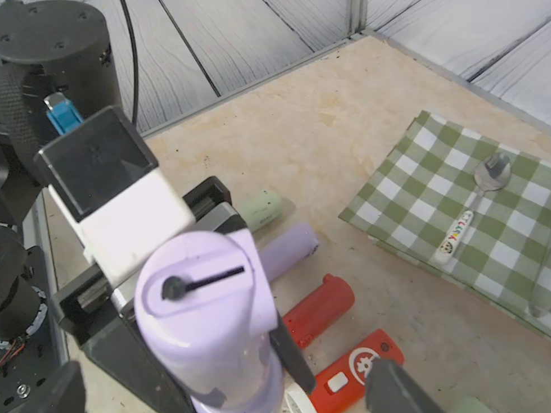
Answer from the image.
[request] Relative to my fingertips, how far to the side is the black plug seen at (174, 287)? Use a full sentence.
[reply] Measured left/right from the fingertips, the black plug seen at (174, 287) sits 1.5 centimeters to the left.
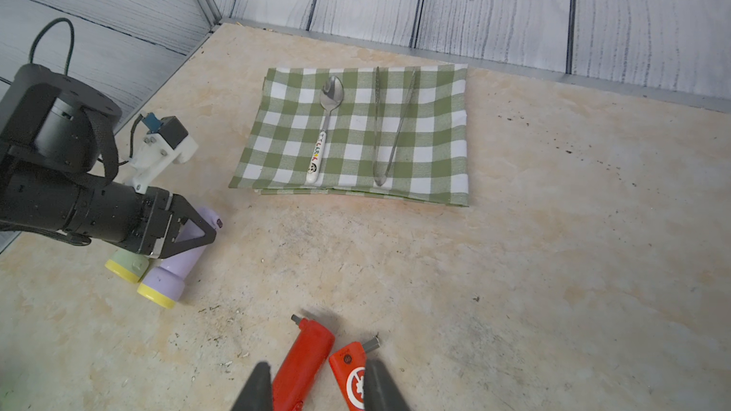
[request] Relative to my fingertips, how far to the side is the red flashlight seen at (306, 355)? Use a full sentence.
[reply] Measured left/right from the fingertips, the red flashlight seen at (306, 355) sits 1.5 centimeters to the left.
